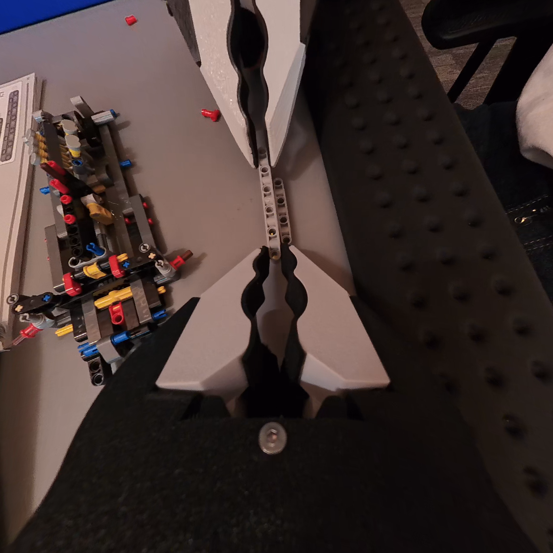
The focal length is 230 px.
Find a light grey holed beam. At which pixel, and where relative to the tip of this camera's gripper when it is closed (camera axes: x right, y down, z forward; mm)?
(267, 197), offset (-6, -41, 11)

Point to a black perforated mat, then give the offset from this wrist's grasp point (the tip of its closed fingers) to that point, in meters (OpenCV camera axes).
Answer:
(419, 209), offset (0.090, -0.028, -0.007)

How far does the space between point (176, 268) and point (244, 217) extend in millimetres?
61

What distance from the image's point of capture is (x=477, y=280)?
5.14 inches

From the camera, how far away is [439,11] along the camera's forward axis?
0.261 metres

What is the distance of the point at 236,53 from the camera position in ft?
0.475

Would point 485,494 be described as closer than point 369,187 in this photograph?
Yes

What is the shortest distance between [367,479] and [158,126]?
271 millimetres

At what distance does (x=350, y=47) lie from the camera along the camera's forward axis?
193 millimetres

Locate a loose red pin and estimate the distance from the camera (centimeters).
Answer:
(210, 114), 20.2 centimeters

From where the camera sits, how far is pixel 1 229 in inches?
7.23

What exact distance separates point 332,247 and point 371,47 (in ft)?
0.570

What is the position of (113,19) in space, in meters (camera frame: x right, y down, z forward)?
(-0.184, -0.289, 0.261)

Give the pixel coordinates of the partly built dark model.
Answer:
[98,239]

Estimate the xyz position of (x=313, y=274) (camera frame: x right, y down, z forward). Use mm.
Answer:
(17, -1, 109)

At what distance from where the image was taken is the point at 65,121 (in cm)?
16.7

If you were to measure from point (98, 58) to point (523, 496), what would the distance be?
1.510ft

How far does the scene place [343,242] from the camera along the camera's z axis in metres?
0.165

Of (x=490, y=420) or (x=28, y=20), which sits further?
(x=28, y=20)

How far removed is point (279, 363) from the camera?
145 millimetres

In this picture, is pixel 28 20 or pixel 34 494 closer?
pixel 34 494
